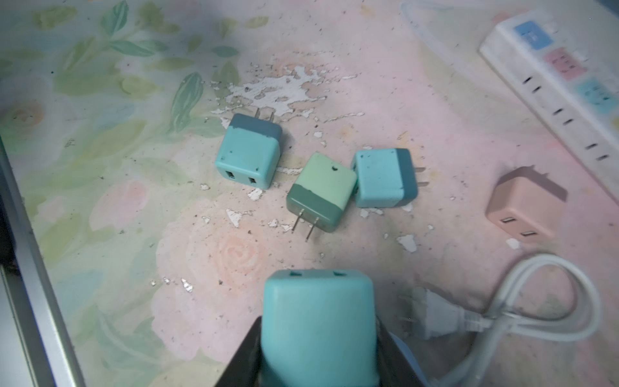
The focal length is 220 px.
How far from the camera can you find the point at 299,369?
0.070 meters

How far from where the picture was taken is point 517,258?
18.3 centimetres

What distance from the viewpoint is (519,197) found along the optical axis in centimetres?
17.1

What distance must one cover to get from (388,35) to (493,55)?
0.399ft

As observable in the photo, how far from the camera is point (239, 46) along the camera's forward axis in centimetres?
22.9

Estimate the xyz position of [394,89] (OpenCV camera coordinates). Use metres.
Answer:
(0.086, -0.109, 0.230)

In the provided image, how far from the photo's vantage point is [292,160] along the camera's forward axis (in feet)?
0.628

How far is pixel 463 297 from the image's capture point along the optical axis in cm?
16.8

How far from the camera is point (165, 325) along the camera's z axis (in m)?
0.146

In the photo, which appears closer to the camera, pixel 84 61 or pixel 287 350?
pixel 287 350

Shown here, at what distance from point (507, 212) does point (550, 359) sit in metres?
0.103

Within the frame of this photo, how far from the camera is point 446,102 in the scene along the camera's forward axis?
0.231 m

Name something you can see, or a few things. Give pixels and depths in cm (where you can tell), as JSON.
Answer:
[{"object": "looped white cord", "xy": [502, 318]}, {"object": "pinkish-tan cube plug", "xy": [522, 204], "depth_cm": 17.0}, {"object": "smooth teal plastic cube plug", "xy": [316, 302], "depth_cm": 7.3}, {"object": "darker cap", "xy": [257, 125], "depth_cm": 16.8}]

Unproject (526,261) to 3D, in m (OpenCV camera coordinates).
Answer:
(0.174, 0.045, 0.176)

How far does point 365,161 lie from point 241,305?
134mm

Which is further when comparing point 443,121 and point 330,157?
point 443,121

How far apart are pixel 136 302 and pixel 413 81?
31.0cm

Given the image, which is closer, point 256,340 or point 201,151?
point 256,340
